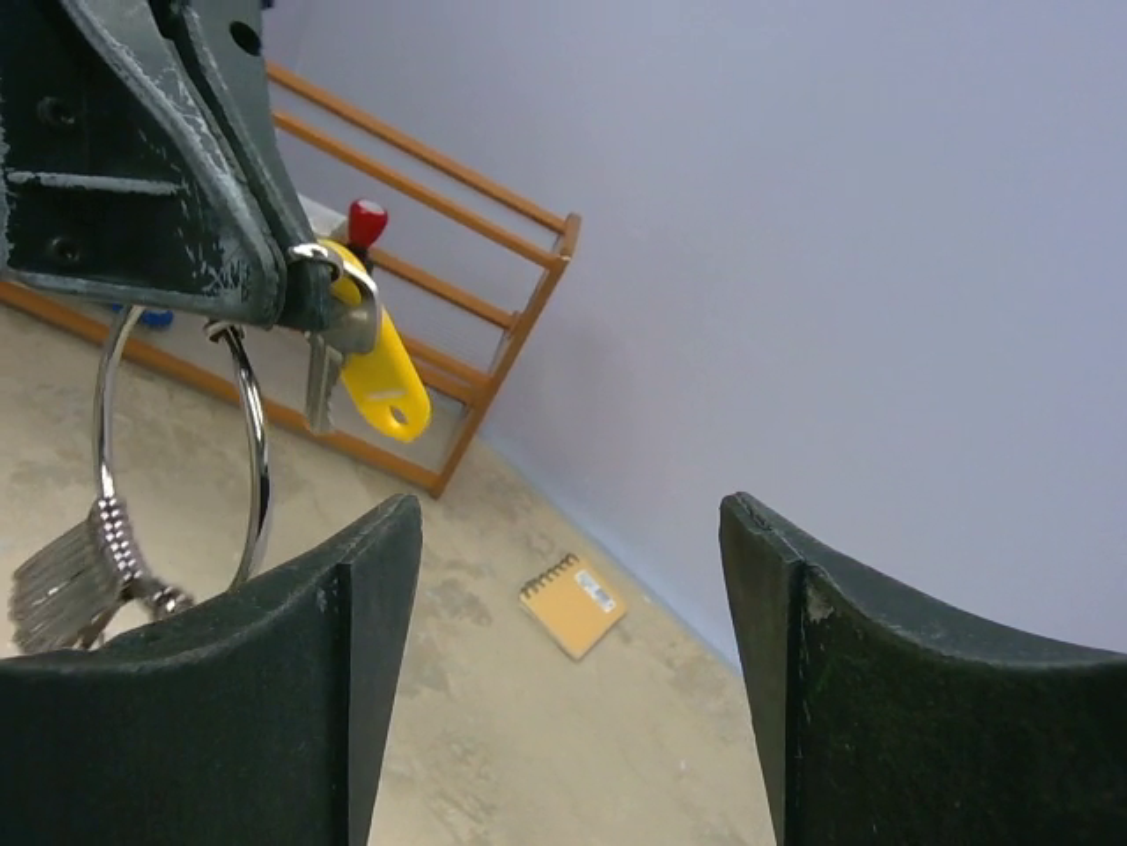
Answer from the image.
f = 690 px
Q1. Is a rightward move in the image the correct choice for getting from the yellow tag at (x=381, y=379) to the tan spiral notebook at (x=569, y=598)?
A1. Yes

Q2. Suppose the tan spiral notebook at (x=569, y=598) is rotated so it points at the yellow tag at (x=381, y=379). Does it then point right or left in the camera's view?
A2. Left

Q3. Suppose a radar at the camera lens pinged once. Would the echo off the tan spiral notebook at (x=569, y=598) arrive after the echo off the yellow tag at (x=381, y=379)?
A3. Yes

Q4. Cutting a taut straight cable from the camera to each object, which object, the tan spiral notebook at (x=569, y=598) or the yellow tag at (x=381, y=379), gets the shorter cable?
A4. The yellow tag

